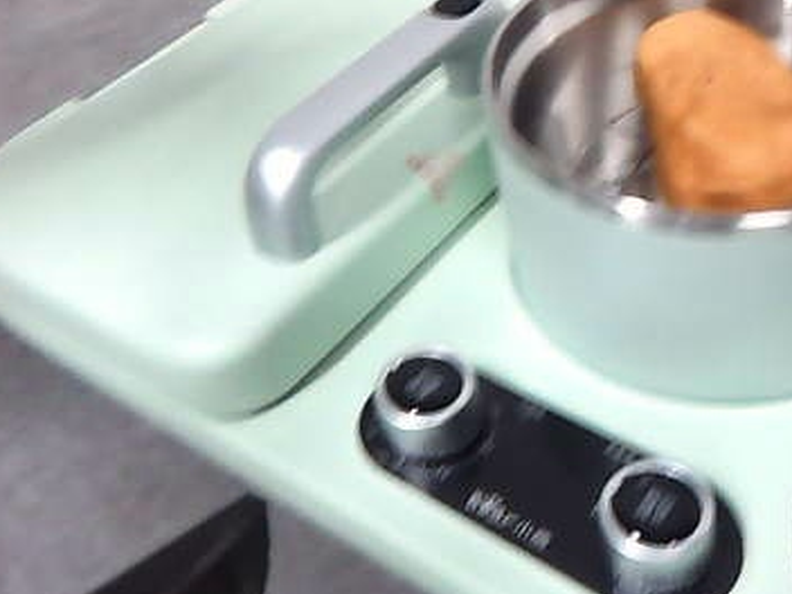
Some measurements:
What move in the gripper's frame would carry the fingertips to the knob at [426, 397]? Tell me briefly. Move 3.4 centimetres left, 8.0 centimetres down and 18.6 centimetres forward.
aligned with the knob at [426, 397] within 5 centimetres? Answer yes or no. no
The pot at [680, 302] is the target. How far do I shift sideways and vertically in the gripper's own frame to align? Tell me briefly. Shift 4.4 centimetres right and 4.3 centimetres down.
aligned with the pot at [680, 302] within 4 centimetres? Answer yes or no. no
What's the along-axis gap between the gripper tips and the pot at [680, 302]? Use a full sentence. The approach-axis offset between the TCP and the pot at [680, 302] is 17.6 centimetres.
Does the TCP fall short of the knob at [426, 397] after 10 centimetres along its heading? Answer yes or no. yes
